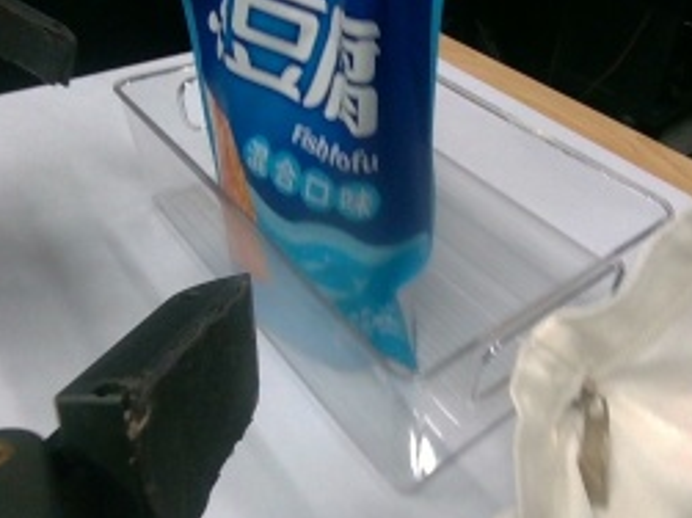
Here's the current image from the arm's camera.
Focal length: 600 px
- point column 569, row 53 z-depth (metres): 1.65
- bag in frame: True.
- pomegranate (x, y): No pomegranate in view.
